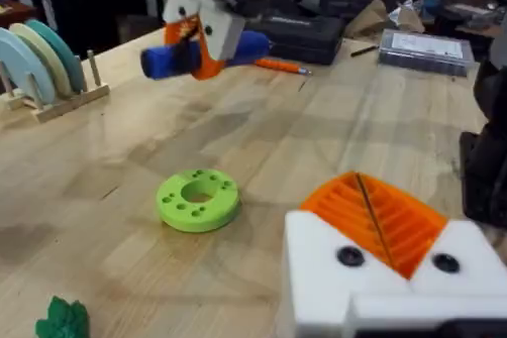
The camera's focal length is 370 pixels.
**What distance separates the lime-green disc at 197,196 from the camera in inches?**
16.3

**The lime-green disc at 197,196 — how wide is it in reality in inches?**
3.4

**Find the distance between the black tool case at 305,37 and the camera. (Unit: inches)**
30.1

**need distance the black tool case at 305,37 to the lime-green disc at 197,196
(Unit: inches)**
19.1

